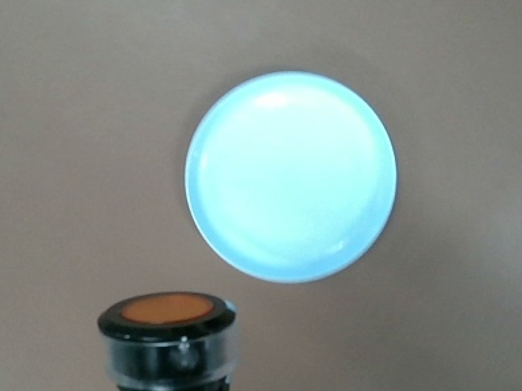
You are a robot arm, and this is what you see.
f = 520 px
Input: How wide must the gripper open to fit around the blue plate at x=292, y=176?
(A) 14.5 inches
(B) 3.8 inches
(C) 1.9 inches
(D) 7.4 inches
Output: (D) 7.4 inches
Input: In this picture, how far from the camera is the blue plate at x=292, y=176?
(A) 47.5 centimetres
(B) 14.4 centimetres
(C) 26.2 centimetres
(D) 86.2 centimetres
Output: (A) 47.5 centimetres
